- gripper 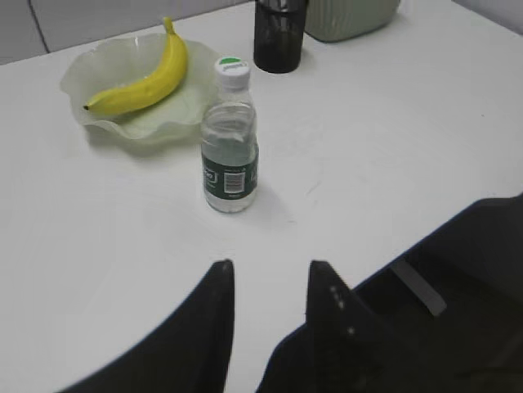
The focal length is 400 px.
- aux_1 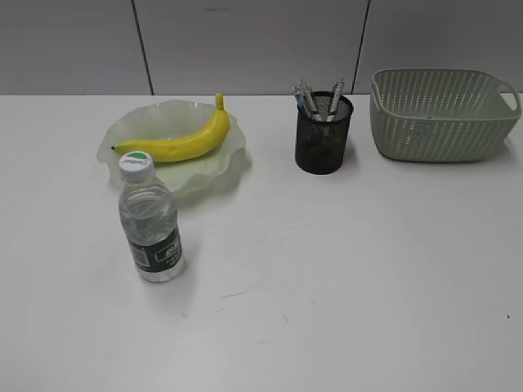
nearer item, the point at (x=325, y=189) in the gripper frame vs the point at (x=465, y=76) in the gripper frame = The point at (x=325, y=189) in the gripper frame
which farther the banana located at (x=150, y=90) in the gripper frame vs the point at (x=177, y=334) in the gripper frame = The banana located at (x=150, y=90) in the gripper frame
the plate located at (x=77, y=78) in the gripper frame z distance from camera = 527mm
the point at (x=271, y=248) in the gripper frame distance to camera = 420mm
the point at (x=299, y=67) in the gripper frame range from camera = 659mm
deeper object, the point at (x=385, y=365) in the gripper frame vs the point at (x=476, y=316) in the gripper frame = The point at (x=476, y=316) in the gripper frame
